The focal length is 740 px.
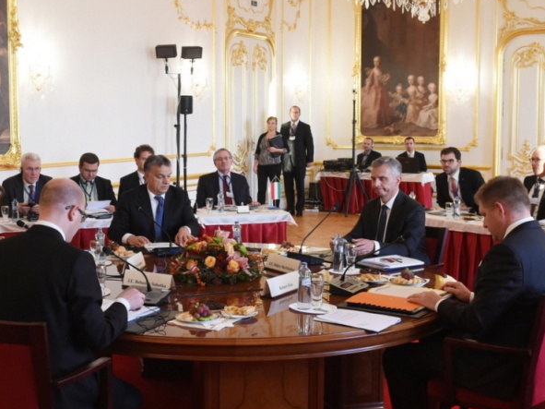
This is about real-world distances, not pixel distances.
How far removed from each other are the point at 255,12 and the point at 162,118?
275 cm

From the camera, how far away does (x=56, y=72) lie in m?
8.26

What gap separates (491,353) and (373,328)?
0.53 metres

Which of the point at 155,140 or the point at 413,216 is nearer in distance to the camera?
the point at 413,216

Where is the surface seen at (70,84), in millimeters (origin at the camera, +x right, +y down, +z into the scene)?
(-2315, -1374, 8438)

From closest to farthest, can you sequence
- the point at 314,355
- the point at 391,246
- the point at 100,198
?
the point at 314,355 → the point at 391,246 → the point at 100,198

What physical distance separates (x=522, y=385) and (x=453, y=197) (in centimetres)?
467

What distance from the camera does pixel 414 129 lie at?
12410 mm

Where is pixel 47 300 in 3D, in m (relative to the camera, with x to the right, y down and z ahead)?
(-0.80, 0.34, 2.62)

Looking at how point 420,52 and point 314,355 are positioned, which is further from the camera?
point 420,52

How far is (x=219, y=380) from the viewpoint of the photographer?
9.94 ft

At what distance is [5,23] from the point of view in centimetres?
757

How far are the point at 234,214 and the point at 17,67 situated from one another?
9.76 feet

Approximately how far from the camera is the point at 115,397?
3.08 m

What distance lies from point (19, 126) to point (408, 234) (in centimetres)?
488

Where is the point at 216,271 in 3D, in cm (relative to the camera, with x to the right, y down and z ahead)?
(-27, 33, 361)

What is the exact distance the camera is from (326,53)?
42.9 ft

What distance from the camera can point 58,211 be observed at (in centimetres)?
276

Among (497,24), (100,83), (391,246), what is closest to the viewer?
(391,246)

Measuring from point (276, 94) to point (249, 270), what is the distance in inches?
347

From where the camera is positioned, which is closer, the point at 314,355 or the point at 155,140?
the point at 314,355

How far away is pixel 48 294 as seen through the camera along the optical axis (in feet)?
8.59

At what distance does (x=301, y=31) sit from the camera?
12.7 metres
